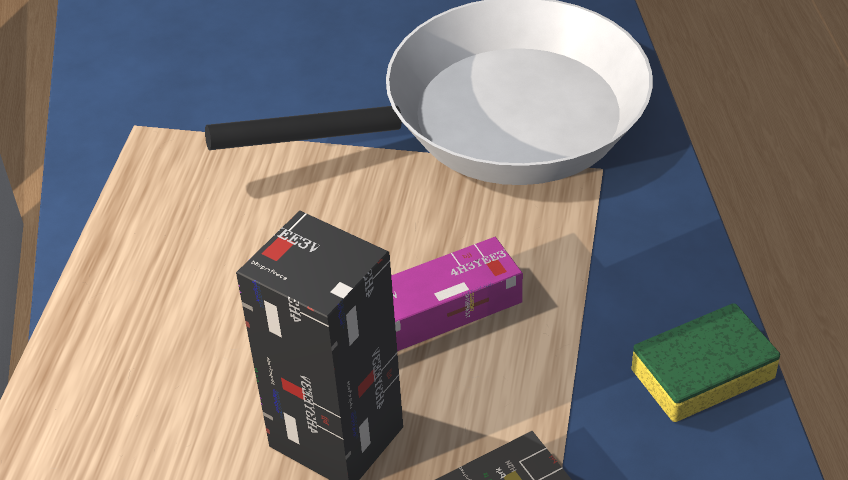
Depth reading at the box located at (323, 346) (inches)? Roughly is fine. 37 inches
In this photo, does the pan located at (494, 93) lie less than 120 inches from the point the shot was taken from? Yes
How far does the sponge located at (704, 362) lie from the point of view of this shot (inches)? Roughly is fine. 42 inches
For this image, determine the depth of the surface at (723, 345). Measure in inches. Roughly is fine. 43 inches
i need the depth for the surface at (764, 381)
Measure in inches. Roughly is fine. 43 inches
Along the viewing direction, how far away is the surface at (421, 288) (inches)? Roughly is fine. 44 inches
Figure out whether the surface at (754, 289) or the surface at (299, 91) is nearer the camera. The surface at (299, 91)
The sponge located at (704, 362) to the box located at (323, 346), how far (inches)? Roughly is fine. 12 inches
